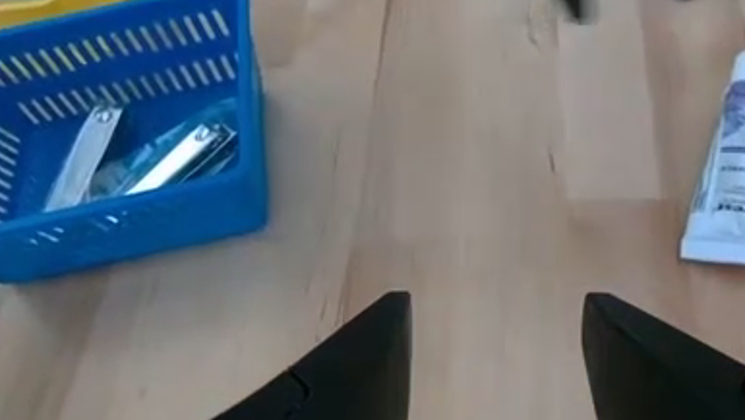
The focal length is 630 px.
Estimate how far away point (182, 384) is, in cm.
25.1
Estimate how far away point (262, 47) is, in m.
0.34
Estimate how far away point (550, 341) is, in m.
0.24
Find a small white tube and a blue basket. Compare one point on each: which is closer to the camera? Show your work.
Small white tube: at (734, 213), depth ≈ 24.5 cm
Blue basket: at (153, 53), depth ≈ 30.2 cm
Comparison: 24.5 < 30.2
Closer: small white tube
